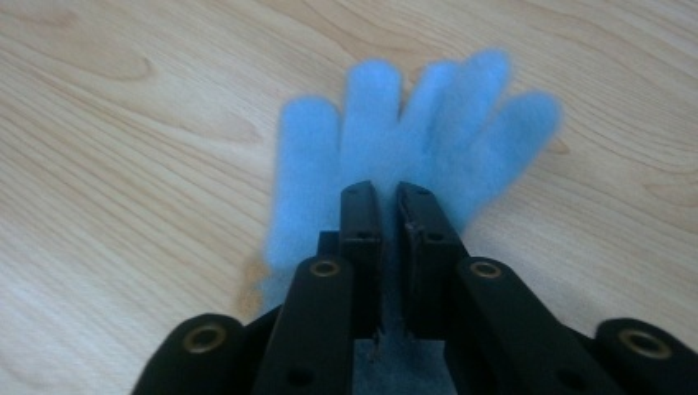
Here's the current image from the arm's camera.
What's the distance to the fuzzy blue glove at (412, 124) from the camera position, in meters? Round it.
0.11 m

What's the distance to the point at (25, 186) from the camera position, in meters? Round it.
0.12 m

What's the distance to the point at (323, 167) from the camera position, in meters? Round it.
0.10 m

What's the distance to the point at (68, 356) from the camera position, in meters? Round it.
0.10 m

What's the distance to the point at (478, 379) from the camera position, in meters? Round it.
0.06 m

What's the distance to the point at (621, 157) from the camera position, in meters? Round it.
0.13 m

